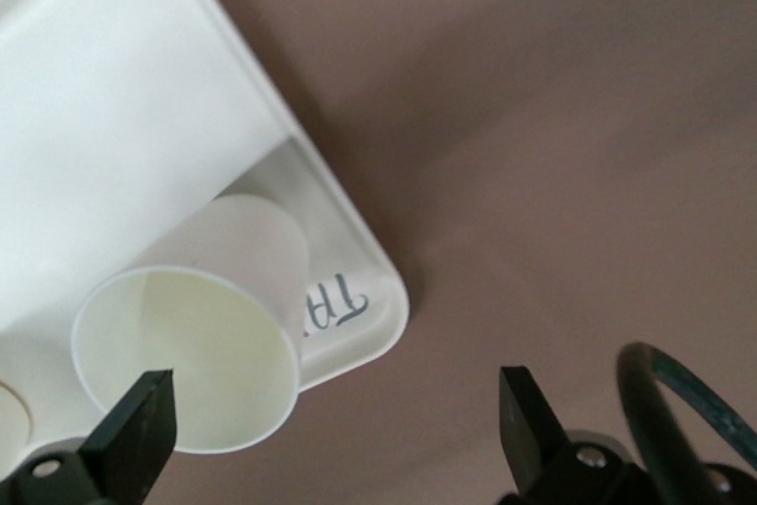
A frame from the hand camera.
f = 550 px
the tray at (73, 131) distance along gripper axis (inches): 3.4
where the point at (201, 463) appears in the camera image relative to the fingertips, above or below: below
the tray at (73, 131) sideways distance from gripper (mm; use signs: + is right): -120
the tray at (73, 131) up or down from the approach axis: up
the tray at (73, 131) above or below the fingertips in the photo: above
